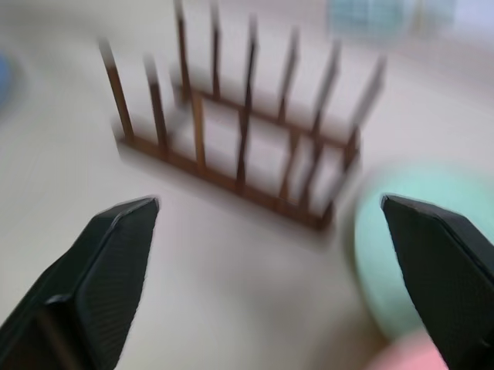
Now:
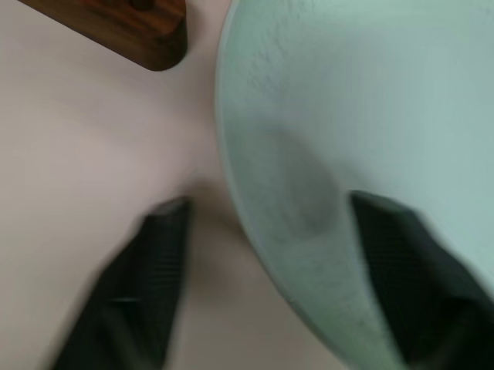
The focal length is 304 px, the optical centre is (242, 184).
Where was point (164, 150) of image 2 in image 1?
[318, 261]
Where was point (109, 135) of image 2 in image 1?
[293, 255]
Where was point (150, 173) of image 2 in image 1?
[315, 272]
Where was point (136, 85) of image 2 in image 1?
[299, 232]
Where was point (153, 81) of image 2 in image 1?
[306, 230]
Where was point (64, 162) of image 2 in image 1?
[276, 268]
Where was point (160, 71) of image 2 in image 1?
[308, 225]
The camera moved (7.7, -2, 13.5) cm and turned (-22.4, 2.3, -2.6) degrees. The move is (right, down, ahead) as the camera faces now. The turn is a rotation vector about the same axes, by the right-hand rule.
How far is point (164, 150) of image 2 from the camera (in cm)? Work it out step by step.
In image 1: (318, 261)
Lens distortion: small
Corrected for the turn = (318, 261) rotated by (22.4, -2.3, 2.6) degrees = (303, 143)
Parallax in x = 303 − 164 = 139 px
Pixels from centre = 303 − 242 = 61 px
Depth = (focal length × move right − pixels from centre × move ahead) ÷ parallax = (304 × 7.7 − 61 × 13.5) ÷ 139 = (2340.8 − 823.5) ÷ 139 = 1517.3 ÷ 139 = 10.9 cm
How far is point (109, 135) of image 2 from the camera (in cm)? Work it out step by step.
In image 1: (293, 255)
Lens distortion: small
Corrected for the turn = (293, 255) rotated by (22.4, -2.3, 2.6) degrees = (279, 136)
Parallax in x = 279 − 109 = 170 px
Pixels from centre = 279 − 242 = 37 px
Depth = (focal length × move right − pixels from centre × move ahead) ÷ parallax = (304 × 7.7 − 37 × 13.5) ÷ 170 = (2340.8 − 499.5) ÷ 170 = 1841.3 ÷ 170 = 10.8 cm
